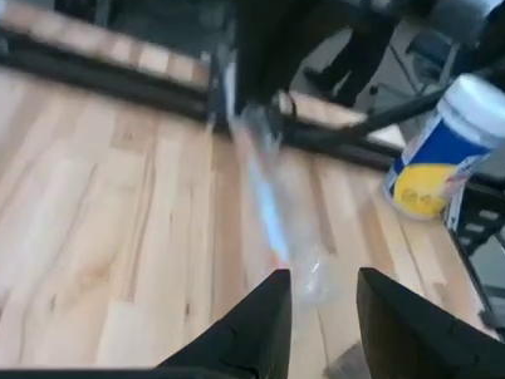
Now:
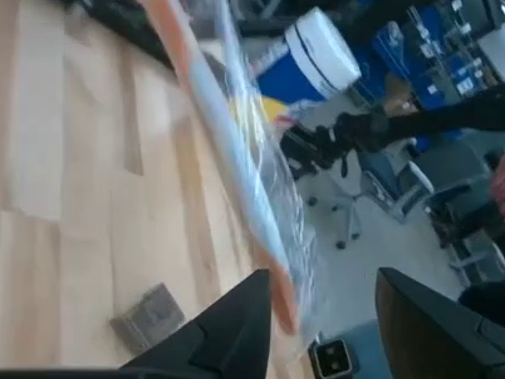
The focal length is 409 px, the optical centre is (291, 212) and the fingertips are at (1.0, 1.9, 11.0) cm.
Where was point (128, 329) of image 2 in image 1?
[338, 376]
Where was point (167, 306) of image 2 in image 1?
[366, 358]
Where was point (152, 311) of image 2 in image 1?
[354, 362]
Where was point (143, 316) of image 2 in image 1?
[349, 367]
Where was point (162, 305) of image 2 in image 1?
[360, 357]
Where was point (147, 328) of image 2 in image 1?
[353, 376]
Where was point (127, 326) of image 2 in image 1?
[336, 374]
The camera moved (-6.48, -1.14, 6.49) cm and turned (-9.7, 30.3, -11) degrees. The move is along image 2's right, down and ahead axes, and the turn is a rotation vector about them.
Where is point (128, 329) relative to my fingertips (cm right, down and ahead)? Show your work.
Match in image 1: (338, 376)
Lens distortion: small
Without the rotation = (338, 376) rotated by (9.7, -30.3, 11) degrees = (87, 296)
Disparity in x = 87 - 128 = -41 px
Pixels from centre = 87 - 291 = -204 px
Depth = (focal length · move right - pixels from centre · move ahead) / disparity = (409 · (-6.48) - (-204) · 6.49) / (-41) = (-2650.32 - (-1323.96)) / (-41) = -1326.36 / (-41) = 32.4 cm
Right of the camera ≈ -13.0 cm
Down from the camera ≈ 9.4 cm
From the fingertips = (right, down, depth) - fingertips = (-13.0, 9.4, 32.4) - (1.0, 1.9, 11.0) = (-14.0, 7.5, 21.4) cm
Between the fingers? no
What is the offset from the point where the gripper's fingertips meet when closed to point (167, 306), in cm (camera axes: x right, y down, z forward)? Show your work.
Match in image 1: (366, 358)
Lens distortion: small
Without the rotation = (366, 358) rotated by (9.7, -30.3, 11) degrees = (121, 279)
Disparity in x = 121 - 167 = -46 px
Pixels from centre = 121 - 291 = -170 px
Depth = (focal length · move right - pixels from centre · move ahead) / disparity = (409 · (-6.48) - (-170) · 6.49) / (-46) = (-2650.32 - (-1103.3)) / (-46) = -1547.02 / (-46) = 33.6 cm
Right of the camera ≈ -10.3 cm
Down from the camera ≈ 7.9 cm
From the fingertips = (right, down, depth) - fingertips = (-10.3, 7.9, 33.6) - (1.0, 1.9, 11.0) = (-11.3, 6.0, 22.6) cm
Between the fingers? no
